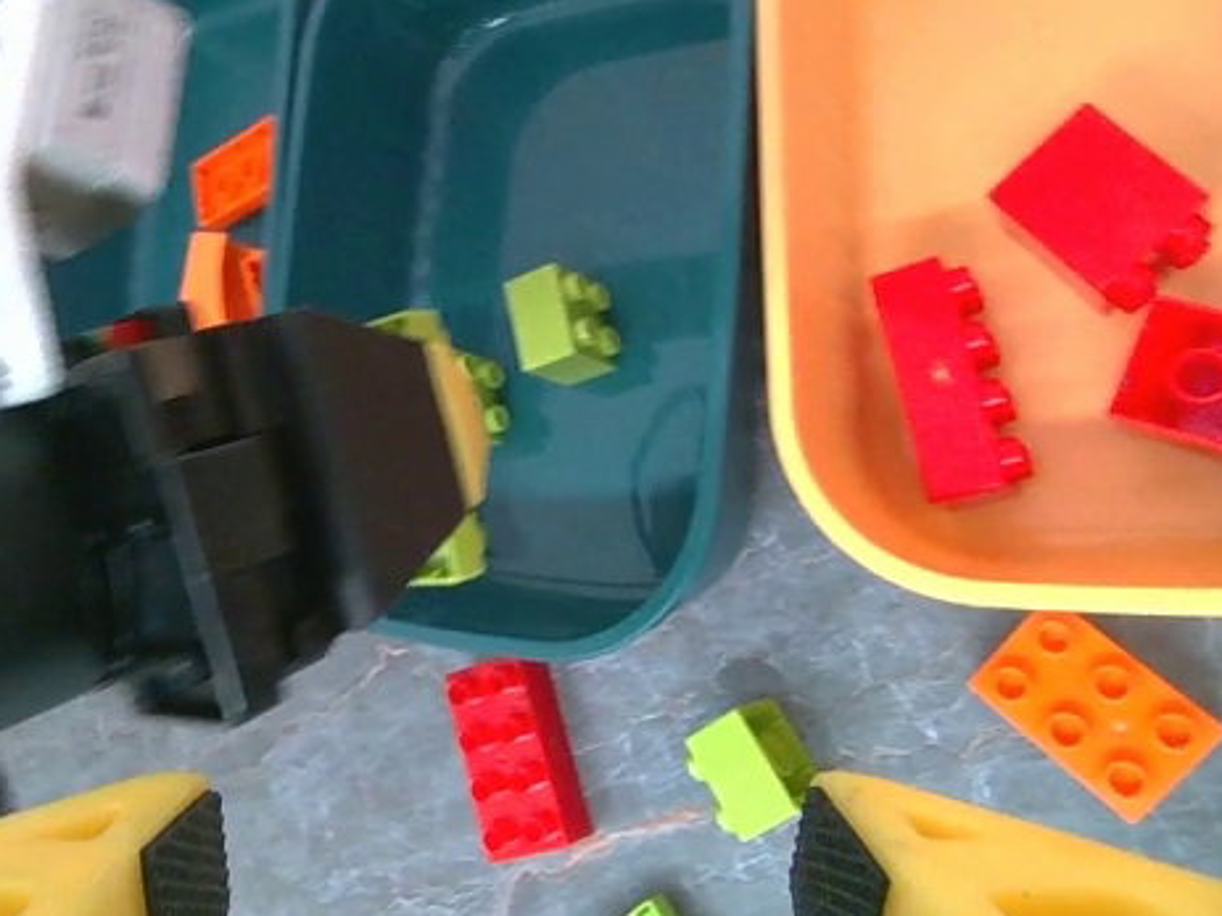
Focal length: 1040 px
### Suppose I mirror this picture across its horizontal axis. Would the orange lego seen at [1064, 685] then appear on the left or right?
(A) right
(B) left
A

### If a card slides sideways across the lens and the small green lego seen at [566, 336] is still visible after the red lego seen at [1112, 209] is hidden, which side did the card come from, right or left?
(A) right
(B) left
A

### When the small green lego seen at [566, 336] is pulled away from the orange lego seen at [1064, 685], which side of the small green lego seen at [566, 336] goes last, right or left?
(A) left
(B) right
B

